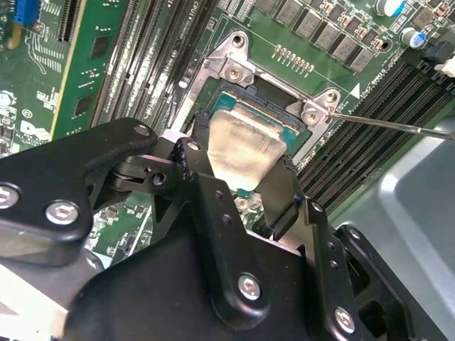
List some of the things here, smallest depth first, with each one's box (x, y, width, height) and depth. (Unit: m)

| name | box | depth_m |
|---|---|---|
| green motherboard | [0, 0, 455, 262] | 0.111 |
| green circuit board card | [0, 0, 127, 153] | 0.138 |

